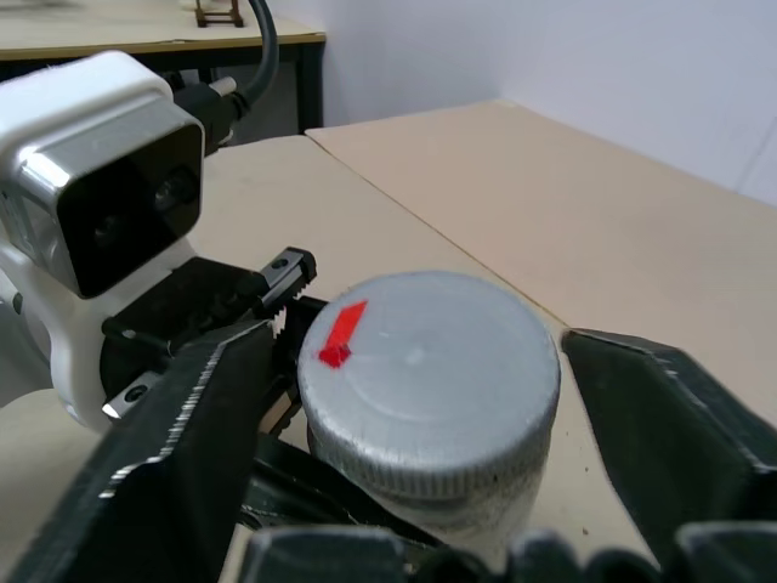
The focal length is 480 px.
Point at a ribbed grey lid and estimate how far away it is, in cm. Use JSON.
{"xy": [425, 377], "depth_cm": 8.3}
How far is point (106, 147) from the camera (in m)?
0.100
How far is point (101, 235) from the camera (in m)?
0.107
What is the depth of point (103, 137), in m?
0.101
